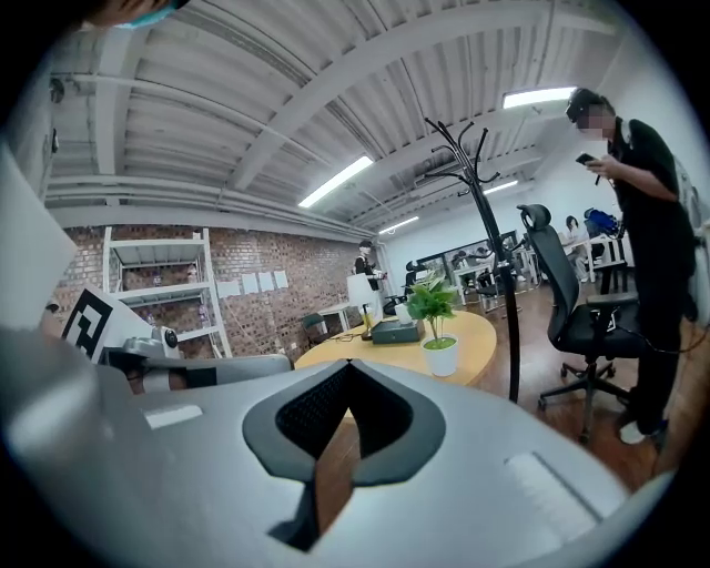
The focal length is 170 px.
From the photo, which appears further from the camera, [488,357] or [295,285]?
[295,285]

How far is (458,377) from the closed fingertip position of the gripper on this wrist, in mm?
451

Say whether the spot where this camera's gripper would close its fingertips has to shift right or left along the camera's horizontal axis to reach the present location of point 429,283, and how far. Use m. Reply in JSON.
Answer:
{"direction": "right", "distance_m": 0.211}

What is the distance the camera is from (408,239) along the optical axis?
4821mm

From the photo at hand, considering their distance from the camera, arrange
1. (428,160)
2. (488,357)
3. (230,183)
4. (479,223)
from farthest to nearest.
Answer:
(479,223), (428,160), (230,183), (488,357)

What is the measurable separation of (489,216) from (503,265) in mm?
216

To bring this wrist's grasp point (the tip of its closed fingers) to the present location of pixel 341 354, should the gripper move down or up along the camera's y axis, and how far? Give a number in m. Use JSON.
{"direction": "down", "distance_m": 0.332}

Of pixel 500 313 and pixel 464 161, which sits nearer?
pixel 464 161

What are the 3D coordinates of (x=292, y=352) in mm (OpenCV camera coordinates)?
(-958, 1160, 2491)

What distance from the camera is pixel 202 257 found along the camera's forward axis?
1.72 m

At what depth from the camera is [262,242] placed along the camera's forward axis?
2.52 m

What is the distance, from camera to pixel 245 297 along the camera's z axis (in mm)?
2122

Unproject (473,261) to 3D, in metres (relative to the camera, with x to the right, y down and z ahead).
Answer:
(2.707, -0.418, 3.278)

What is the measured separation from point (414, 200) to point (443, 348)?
3903mm

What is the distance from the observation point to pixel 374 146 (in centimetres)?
209.6

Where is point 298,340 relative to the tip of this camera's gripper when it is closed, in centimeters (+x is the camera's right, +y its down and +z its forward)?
(-88.4, 95.6, 255.6)

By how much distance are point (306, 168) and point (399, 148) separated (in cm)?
147.7

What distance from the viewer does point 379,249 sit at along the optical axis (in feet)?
16.23

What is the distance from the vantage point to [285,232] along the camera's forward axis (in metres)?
2.94

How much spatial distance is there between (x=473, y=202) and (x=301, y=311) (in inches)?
199.41

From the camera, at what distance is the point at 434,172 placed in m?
2.65

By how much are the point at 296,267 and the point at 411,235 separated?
3469 mm

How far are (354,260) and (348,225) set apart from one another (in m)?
1.12

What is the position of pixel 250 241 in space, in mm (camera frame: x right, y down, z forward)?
(-1582, -601, 2346)

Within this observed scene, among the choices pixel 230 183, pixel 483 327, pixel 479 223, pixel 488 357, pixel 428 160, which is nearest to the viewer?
pixel 488 357

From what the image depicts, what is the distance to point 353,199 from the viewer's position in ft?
11.46

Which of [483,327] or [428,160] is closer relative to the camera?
[483,327]
